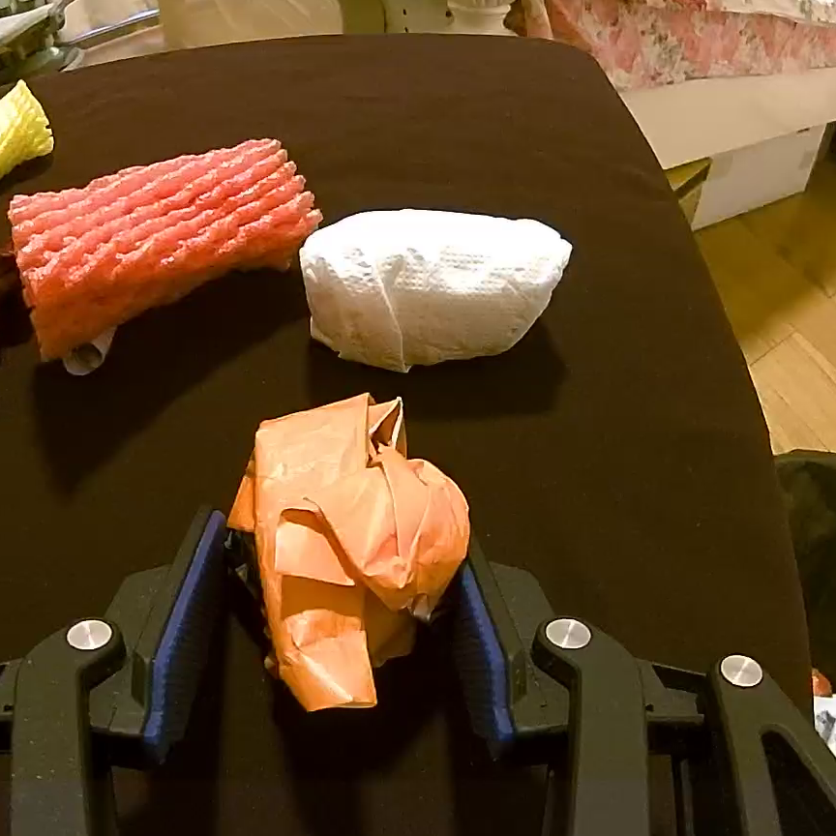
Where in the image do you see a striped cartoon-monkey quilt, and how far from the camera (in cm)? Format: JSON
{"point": null, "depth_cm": null}
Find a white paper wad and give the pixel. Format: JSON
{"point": [428, 293]}
